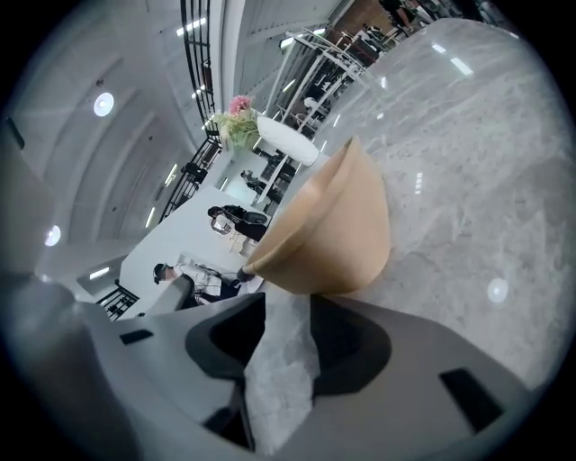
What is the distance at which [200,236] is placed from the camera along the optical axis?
10.240ft

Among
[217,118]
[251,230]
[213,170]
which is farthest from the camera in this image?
[213,170]

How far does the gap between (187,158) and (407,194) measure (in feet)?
29.75

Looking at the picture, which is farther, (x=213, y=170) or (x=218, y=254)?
(x=213, y=170)

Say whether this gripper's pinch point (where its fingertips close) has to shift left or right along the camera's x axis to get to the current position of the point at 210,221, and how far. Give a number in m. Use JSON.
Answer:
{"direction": "left", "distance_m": 1.997}

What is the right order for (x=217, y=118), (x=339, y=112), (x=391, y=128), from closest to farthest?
(x=391, y=128) < (x=217, y=118) < (x=339, y=112)

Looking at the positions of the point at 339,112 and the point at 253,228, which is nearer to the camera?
the point at 339,112

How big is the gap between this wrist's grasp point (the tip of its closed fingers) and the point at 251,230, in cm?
242.0

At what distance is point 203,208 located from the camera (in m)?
3.19

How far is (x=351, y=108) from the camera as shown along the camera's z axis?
1.008ft

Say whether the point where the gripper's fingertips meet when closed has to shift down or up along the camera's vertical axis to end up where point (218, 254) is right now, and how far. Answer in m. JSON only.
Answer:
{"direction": "down", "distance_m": 0.596}

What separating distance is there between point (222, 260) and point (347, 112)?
3.68m

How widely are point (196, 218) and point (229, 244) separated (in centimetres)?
110.5

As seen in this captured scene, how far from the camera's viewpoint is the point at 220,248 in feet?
10.77

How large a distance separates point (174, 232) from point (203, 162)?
3114mm

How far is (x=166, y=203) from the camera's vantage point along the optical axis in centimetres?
620.2

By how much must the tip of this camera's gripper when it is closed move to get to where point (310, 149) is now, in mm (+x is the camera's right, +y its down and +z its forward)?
(70, -281, 246)

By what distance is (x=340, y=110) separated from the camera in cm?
40.5

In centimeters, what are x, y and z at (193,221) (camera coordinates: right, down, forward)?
(-240.2, -20.5, 308.3)

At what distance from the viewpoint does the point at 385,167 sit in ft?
0.42

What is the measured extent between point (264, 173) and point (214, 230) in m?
3.74

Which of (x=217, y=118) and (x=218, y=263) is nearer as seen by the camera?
(x=217, y=118)

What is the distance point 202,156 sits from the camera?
4428 mm

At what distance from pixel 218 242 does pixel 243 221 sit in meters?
1.39

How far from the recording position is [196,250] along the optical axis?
120.12 inches

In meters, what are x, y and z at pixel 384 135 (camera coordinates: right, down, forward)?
(0.134, -0.130, 0.143)

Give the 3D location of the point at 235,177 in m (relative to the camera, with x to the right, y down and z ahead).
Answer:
(-2.246, -2.190, 5.414)
